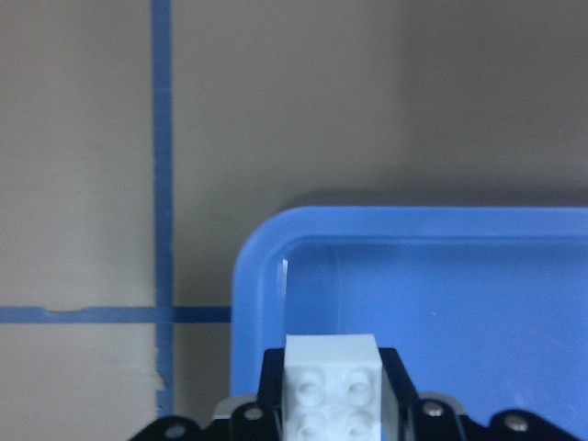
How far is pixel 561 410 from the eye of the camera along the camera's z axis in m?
0.258

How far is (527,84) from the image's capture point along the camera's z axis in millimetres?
226

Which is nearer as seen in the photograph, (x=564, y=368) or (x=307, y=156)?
(x=307, y=156)

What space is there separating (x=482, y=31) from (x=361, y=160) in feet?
0.296

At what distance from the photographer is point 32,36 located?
0.690ft

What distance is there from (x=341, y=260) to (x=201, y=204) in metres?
0.082

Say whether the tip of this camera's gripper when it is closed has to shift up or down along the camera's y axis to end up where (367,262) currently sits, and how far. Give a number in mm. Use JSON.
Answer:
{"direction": "up", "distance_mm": 35}

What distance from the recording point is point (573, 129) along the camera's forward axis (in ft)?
0.757

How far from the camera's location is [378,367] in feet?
0.453

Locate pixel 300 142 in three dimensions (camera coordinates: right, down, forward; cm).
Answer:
(0.2, -4.2, 22.5)

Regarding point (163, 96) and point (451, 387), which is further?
point (451, 387)

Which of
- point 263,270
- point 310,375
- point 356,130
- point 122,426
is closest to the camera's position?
point 310,375

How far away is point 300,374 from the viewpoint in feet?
0.454

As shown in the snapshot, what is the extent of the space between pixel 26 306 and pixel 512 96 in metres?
0.287

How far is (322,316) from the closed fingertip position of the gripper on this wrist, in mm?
81

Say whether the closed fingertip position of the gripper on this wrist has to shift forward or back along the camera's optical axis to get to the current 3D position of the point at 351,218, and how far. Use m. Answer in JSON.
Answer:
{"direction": "forward", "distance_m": 0.043}

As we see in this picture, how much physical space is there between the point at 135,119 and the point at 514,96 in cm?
20.0

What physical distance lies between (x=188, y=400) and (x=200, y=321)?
0.161 ft

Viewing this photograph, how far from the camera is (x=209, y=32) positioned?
0.214m

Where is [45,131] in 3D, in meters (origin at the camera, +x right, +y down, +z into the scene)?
(-0.129, -0.046, 0.218)

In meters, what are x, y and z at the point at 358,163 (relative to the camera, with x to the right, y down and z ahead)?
(0.033, -0.032, 0.228)

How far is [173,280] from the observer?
0.235 meters

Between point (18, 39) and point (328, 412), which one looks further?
point (18, 39)

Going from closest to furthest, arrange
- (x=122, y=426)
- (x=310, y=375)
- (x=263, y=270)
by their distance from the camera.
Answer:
(x=310, y=375)
(x=263, y=270)
(x=122, y=426)

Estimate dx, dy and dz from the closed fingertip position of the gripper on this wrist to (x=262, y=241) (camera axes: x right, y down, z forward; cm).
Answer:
(-2.9, -4.8, 4.3)

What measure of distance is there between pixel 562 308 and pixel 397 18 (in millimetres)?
188

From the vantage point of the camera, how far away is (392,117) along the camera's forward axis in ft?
0.739
